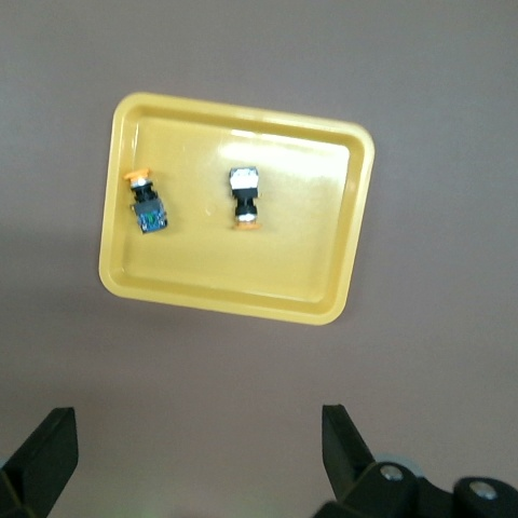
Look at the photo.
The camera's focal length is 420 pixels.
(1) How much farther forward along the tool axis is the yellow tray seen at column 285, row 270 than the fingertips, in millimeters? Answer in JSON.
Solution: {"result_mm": 415}
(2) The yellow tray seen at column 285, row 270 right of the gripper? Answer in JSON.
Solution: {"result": true}
